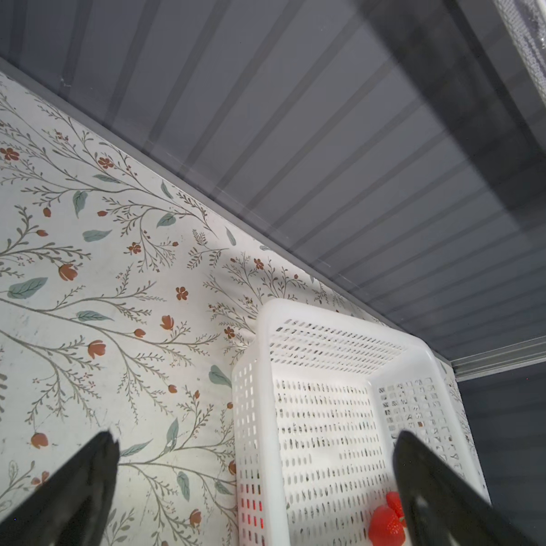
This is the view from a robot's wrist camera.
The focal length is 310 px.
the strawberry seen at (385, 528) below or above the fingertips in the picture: below
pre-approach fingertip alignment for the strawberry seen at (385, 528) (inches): 6.1 right, then 12.8 down
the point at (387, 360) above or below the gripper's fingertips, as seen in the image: above
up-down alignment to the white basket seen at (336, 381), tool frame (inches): 10.1 down
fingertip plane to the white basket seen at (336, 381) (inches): 11.0
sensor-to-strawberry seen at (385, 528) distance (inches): 14.2
